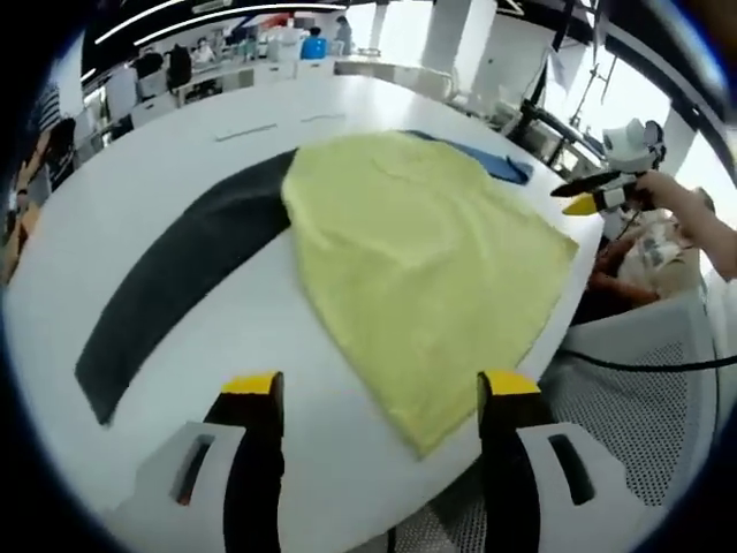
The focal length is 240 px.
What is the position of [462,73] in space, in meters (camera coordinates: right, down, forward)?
(1.332, -3.178, 2.768)

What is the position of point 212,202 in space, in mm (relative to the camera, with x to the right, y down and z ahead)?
(-197, -83, 232)

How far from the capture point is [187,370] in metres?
0.14

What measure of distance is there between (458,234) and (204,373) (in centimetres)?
28.6

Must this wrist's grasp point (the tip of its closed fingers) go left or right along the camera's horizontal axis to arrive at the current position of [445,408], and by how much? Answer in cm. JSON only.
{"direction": "right", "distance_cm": 5.0}

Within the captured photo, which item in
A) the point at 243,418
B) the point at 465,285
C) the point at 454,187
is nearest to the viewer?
the point at 243,418

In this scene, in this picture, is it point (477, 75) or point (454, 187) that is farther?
point (477, 75)

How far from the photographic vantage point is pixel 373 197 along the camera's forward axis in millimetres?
279

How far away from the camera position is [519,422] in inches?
2.48

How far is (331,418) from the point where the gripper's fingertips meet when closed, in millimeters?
58

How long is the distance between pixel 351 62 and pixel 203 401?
9.705 feet

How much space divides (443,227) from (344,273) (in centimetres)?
13.0

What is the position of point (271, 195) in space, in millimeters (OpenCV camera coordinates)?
(-123, -87, 250)

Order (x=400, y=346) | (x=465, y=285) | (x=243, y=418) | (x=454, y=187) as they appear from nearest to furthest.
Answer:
(x=243, y=418) → (x=400, y=346) → (x=465, y=285) → (x=454, y=187)

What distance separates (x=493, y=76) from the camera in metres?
2.83

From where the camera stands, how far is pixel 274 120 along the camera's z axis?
40.8cm

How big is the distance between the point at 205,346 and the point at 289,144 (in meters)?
0.33

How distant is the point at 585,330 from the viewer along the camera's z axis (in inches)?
7.79

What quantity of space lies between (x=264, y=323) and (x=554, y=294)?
0.30 meters

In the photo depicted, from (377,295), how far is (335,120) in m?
0.41

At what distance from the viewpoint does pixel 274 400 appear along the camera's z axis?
0.08m

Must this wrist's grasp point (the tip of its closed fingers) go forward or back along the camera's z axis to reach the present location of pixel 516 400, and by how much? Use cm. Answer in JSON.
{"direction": "back", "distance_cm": 4.8}

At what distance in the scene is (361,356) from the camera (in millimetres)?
170

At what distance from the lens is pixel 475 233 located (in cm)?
27.3

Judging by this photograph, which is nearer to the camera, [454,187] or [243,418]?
[243,418]

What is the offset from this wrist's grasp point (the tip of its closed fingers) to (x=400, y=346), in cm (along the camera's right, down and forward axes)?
(1.8, 0.5, 5.3)

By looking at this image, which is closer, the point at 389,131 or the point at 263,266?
the point at 263,266
